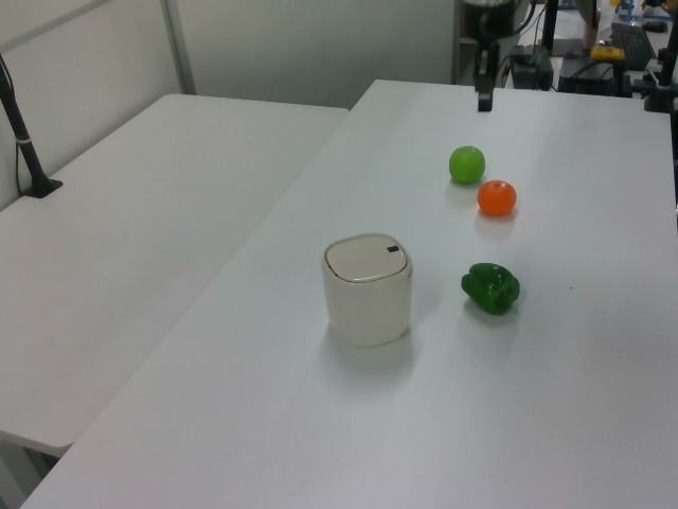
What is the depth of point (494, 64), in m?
0.998
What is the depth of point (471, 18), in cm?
95.5
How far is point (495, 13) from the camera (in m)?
0.935
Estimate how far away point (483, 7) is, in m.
0.956
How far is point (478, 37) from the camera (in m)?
0.963
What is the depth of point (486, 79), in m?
0.978
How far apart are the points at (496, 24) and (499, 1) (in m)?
0.032
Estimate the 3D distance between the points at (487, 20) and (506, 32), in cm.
3.7
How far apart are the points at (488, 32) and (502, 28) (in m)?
0.021
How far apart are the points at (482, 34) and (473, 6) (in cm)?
4.3
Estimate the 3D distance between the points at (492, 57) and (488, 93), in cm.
7.1
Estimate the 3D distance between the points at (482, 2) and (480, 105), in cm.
16.9
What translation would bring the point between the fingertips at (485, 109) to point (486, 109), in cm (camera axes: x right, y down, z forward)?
-0.1, 0.3, -1.3
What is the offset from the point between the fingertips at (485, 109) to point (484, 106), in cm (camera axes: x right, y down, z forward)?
-0.5, -0.2, -1.6
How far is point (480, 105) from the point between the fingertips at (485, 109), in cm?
2.1
